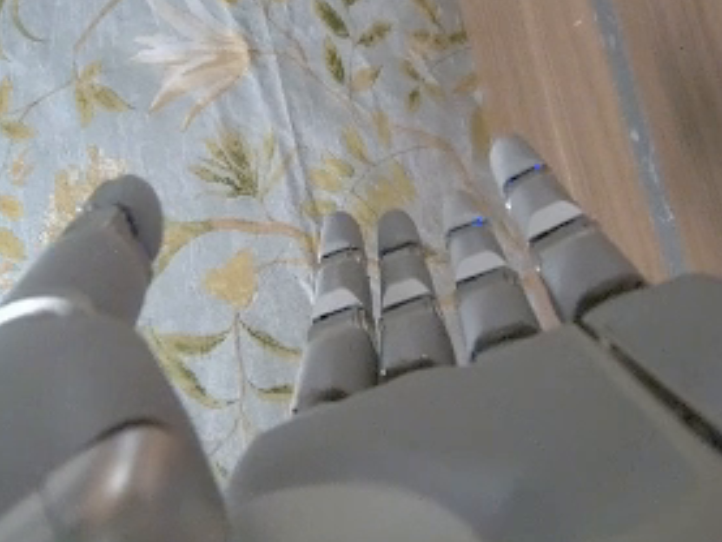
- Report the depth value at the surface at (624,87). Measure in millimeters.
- 246 millimeters
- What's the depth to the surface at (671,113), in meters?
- 0.216 meters
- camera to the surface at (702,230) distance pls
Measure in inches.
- 8.5 inches
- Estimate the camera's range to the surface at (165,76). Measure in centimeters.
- 47.3 centimeters
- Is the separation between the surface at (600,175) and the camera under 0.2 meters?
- Nope
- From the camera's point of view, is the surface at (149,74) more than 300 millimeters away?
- Yep
